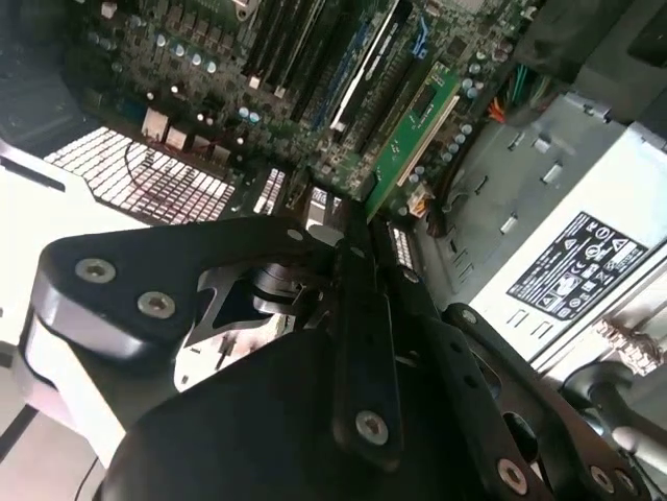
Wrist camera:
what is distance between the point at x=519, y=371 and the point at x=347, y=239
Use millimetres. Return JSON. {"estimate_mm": 60}
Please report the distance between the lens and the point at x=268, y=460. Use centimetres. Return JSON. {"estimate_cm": 6.1}
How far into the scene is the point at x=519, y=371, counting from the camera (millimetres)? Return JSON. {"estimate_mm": 107}
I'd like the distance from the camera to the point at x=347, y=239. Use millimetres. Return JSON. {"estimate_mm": 129}
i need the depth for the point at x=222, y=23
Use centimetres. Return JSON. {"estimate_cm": 31.1}
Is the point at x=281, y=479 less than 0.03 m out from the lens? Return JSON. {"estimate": false}
